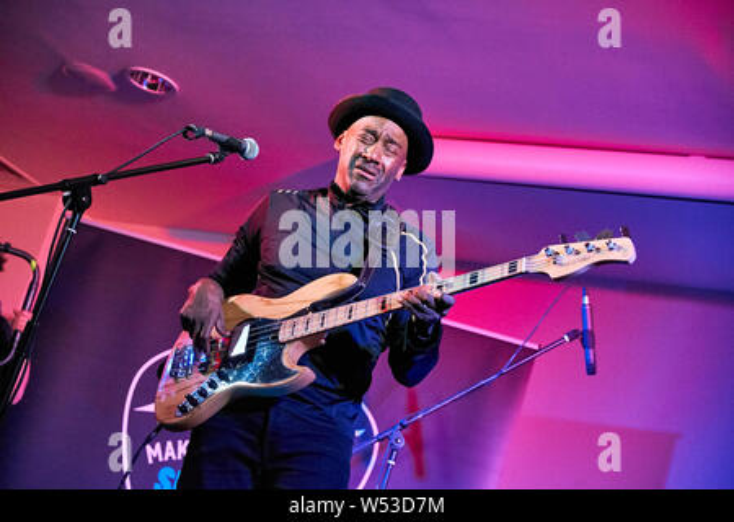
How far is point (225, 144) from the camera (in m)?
2.750
